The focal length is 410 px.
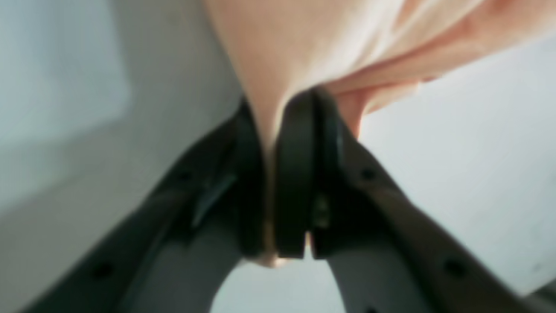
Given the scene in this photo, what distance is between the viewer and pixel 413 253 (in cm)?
6.5

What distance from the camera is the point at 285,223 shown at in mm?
97

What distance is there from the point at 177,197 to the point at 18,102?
0.176ft

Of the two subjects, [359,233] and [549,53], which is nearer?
[359,233]

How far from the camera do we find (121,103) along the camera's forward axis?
10.5 centimetres

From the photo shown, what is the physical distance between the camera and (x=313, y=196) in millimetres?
97

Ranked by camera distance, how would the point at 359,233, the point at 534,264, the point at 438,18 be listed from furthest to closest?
the point at 534,264, the point at 438,18, the point at 359,233

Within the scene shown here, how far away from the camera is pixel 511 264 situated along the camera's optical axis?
168mm

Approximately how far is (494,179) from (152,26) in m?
0.137

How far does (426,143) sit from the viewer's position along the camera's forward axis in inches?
5.91

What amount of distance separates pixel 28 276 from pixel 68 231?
16mm

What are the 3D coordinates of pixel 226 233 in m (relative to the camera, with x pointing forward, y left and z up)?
(0.092, 0.012, -0.017)

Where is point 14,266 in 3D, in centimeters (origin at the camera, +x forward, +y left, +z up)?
(10.9, 7.0, -2.9)

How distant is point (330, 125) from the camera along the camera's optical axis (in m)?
0.097

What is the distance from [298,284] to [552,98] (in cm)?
12.5

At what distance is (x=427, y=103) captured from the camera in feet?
0.483

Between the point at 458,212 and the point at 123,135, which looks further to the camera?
the point at 458,212

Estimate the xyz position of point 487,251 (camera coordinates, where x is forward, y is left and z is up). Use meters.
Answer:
(0.164, -0.085, -0.038)

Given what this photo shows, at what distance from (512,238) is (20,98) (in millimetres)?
178

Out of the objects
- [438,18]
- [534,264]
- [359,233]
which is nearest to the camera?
[359,233]

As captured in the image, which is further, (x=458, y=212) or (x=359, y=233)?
(x=458, y=212)

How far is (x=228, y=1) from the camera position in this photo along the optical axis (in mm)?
107
